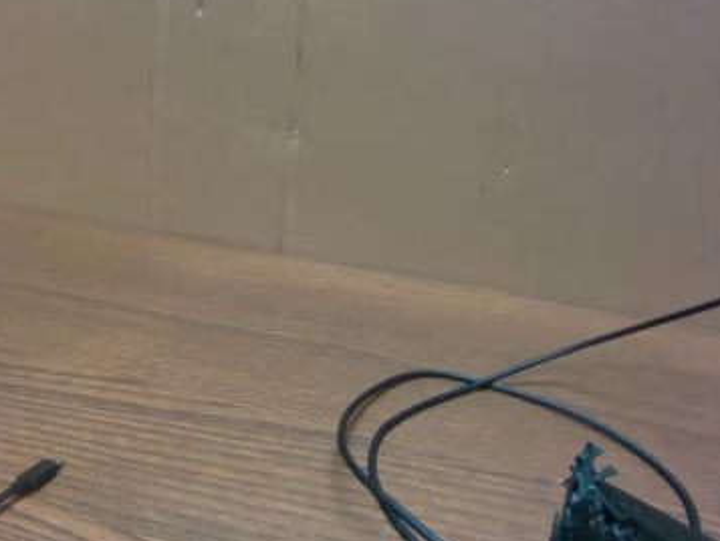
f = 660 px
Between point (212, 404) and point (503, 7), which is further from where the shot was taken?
point (503, 7)

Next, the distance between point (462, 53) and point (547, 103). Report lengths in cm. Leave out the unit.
8.2

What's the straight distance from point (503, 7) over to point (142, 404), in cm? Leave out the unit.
42.5

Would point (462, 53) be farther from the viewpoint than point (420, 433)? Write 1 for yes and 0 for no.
1

